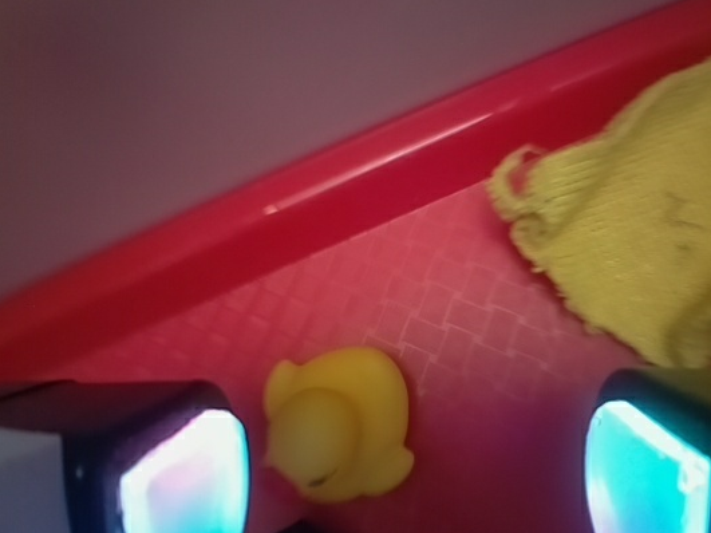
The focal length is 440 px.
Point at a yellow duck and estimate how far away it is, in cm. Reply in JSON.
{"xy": [338, 423], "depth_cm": 9.8}
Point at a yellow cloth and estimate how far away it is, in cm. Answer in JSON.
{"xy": [690, 206], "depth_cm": 10.8}
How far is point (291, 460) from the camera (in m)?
0.097
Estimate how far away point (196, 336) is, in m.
0.126
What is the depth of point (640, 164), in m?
0.112
